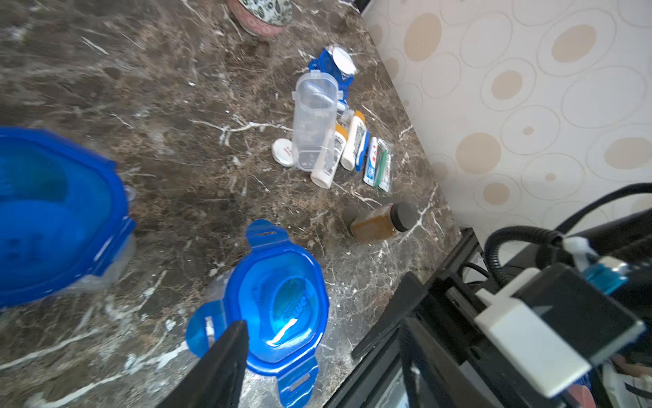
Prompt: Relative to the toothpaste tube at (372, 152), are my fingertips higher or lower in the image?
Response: Lower

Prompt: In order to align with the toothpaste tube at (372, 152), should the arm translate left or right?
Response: right

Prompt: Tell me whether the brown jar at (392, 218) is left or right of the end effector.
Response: right

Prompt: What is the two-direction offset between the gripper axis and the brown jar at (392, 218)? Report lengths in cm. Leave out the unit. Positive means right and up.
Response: 10.7, -8.8

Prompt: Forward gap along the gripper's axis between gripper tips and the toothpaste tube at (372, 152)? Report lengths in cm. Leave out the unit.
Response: 42.4

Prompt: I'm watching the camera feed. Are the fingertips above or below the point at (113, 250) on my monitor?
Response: Below

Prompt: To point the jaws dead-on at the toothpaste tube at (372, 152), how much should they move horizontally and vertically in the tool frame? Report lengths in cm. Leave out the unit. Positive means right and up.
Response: 10.7, -4.1

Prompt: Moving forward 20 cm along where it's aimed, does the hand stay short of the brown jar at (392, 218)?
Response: Yes

